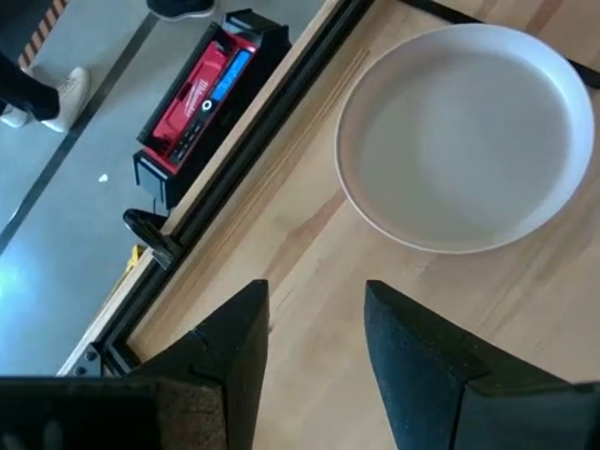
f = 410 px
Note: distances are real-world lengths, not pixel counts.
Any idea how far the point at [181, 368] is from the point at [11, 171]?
My estimate is 2.28 m.

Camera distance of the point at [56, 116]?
Looks like 1.73 m.

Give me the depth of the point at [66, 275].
Somewhere near 1.63 m.

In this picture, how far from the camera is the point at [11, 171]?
1.87 m or so.

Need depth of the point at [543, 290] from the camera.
Estimated at 0.30 m.

